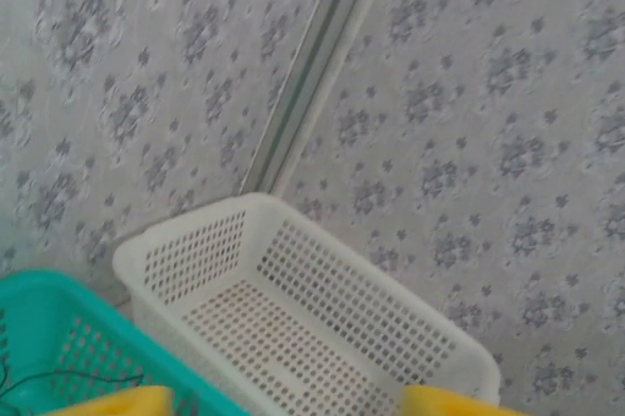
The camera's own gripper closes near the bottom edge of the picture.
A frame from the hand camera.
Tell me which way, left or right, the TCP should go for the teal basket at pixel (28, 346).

left

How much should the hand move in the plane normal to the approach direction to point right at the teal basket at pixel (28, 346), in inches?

left 8.0 / down 6.9

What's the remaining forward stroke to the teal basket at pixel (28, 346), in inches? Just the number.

9.1

